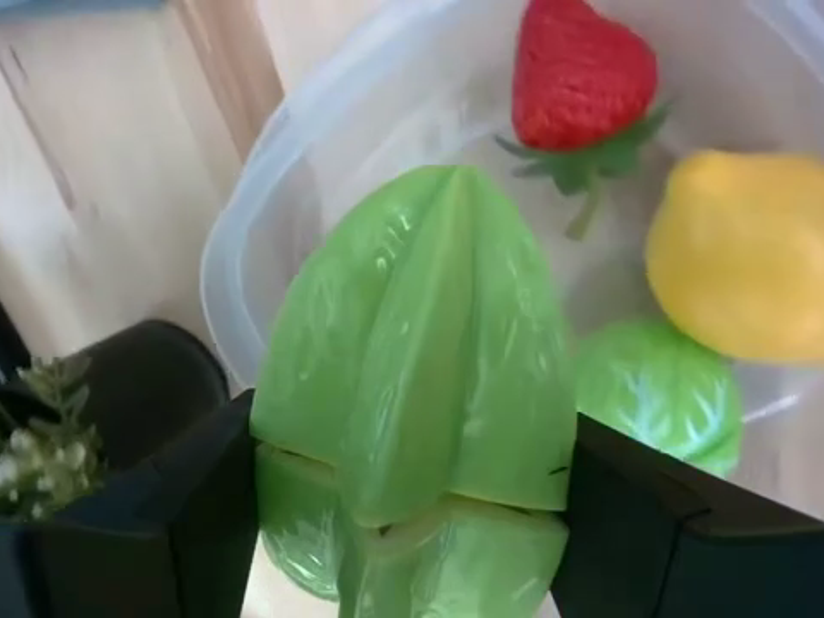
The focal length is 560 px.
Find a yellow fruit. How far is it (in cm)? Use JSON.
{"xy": [763, 229], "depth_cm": 10.7}
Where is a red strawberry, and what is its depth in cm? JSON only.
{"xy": [587, 66], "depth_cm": 11.4}
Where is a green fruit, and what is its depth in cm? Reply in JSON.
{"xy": [656, 387], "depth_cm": 13.1}
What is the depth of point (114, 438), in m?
0.20
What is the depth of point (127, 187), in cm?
23.7
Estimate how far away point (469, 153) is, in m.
0.17
